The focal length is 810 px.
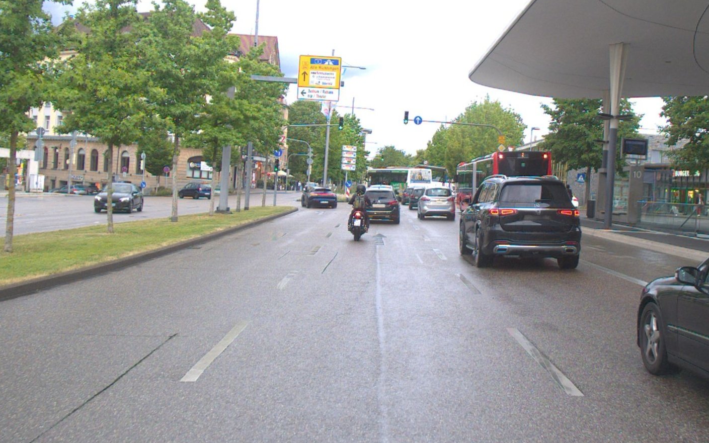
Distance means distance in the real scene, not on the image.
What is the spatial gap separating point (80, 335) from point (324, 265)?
26.9ft

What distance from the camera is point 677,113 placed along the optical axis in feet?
194

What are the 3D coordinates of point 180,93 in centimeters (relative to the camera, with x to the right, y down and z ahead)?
(-582, -408, 2726)

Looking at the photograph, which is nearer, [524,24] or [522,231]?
[522,231]

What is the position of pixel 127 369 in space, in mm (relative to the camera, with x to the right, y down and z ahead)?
(-1877, 1161, 6807)

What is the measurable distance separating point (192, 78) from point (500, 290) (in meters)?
17.4

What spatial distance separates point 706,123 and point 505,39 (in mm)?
28609

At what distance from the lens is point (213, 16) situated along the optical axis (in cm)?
3189

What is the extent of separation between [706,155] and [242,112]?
39072mm

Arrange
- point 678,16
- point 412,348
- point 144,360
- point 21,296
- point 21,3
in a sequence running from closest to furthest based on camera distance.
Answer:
point 144,360 → point 412,348 → point 21,296 → point 21,3 → point 678,16

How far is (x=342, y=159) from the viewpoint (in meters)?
75.8

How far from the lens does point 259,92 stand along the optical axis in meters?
39.9

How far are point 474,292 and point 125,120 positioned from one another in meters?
12.2

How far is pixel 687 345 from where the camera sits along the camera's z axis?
6.35 meters

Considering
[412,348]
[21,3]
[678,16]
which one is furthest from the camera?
[678,16]

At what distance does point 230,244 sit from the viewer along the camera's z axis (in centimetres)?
2104

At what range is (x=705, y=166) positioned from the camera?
6094cm

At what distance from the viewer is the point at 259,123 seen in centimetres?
3855

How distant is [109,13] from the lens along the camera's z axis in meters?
21.4

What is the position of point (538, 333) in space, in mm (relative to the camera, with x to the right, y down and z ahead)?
(2017, 1166, 8890)

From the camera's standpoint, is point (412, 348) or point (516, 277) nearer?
point (412, 348)

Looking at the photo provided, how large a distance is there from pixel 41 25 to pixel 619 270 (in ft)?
40.6

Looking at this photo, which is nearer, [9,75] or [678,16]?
[9,75]
